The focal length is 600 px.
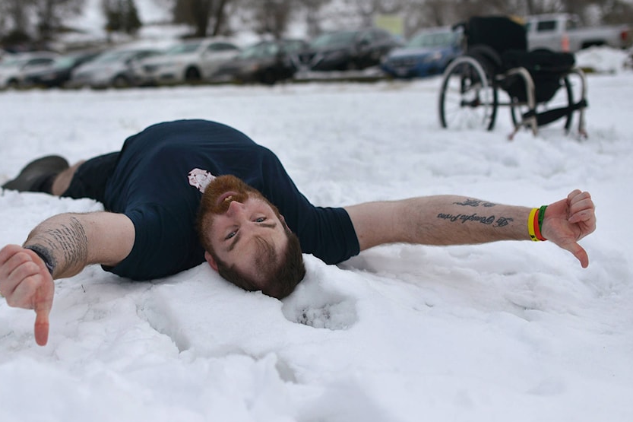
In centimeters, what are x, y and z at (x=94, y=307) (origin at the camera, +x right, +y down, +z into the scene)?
(-83, 36, 220)

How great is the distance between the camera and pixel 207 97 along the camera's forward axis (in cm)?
1112

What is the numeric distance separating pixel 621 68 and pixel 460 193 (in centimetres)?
1184

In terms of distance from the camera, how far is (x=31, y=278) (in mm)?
1657

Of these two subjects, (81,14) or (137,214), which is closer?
(137,214)

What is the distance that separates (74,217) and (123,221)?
0.61 feet

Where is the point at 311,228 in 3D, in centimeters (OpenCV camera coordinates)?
(-2, 8, 263)

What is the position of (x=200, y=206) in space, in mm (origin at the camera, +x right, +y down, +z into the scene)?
(-479, -19, 2442)

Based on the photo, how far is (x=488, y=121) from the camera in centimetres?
704

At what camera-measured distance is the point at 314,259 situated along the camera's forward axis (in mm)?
2475

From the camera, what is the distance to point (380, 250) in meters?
3.01

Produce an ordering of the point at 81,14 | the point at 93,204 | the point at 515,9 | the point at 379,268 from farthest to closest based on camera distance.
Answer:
1. the point at 81,14
2. the point at 515,9
3. the point at 93,204
4. the point at 379,268

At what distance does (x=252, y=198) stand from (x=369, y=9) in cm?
3914

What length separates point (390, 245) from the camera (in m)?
2.96

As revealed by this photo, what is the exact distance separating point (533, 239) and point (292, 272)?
0.98 metres

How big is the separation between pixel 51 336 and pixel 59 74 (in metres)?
18.5

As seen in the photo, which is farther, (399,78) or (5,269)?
(399,78)

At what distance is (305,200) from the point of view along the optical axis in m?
2.78

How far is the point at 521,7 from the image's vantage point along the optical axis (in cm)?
3030

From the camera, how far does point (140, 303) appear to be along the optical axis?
224 cm

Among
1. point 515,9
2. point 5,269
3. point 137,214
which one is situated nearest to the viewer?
point 5,269

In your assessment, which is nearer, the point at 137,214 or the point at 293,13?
the point at 137,214

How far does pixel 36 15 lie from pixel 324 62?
3651 cm
